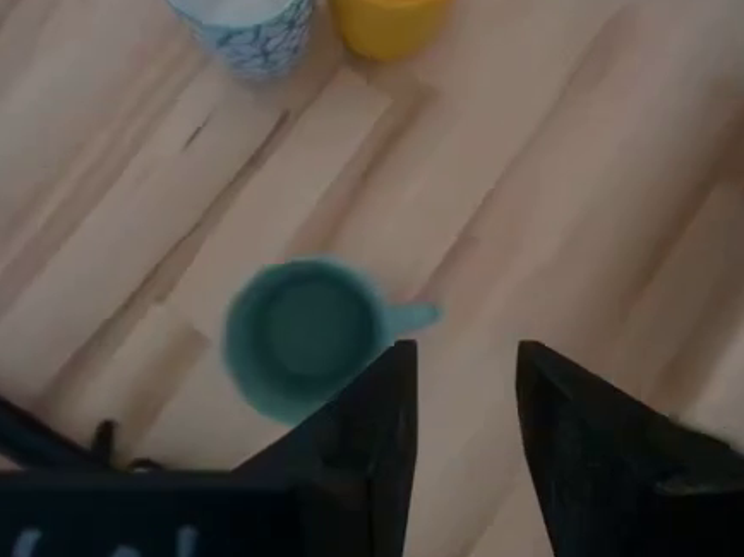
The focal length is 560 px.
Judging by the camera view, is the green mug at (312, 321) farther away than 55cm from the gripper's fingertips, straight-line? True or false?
False

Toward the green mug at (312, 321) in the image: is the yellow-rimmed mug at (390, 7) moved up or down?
Down

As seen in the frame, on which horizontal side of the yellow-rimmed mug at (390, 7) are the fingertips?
Right

